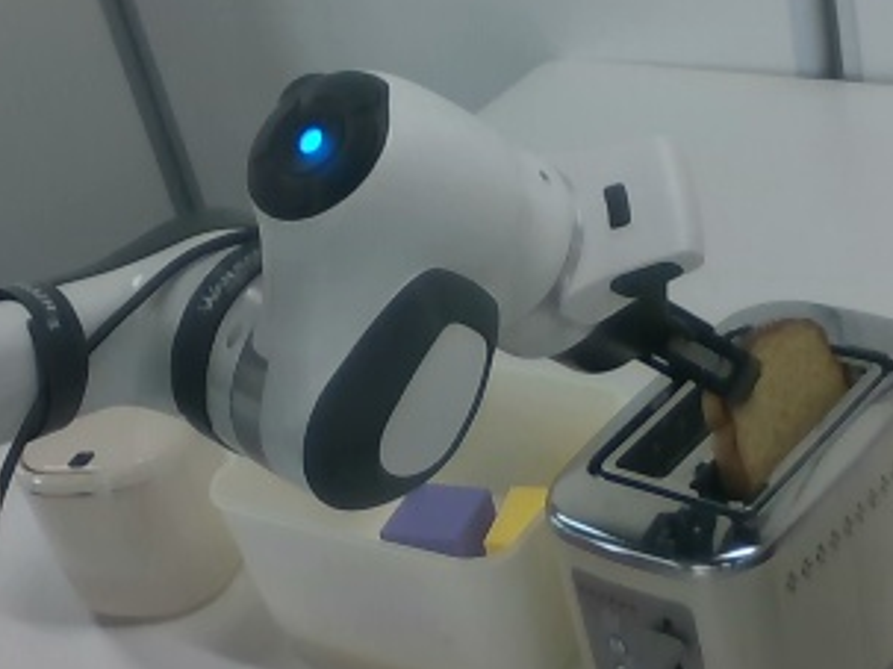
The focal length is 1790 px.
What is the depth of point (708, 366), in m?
0.892
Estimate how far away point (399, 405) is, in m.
0.734
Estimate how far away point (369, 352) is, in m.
0.732
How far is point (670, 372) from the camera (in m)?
0.929
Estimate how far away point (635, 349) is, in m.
0.878
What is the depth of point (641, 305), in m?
0.865
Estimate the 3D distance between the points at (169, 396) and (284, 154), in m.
0.137
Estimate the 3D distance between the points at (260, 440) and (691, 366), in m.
0.272
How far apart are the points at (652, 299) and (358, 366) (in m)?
0.196
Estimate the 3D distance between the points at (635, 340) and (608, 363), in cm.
1.9
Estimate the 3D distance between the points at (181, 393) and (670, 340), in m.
0.249
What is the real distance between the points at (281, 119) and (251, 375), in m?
0.107
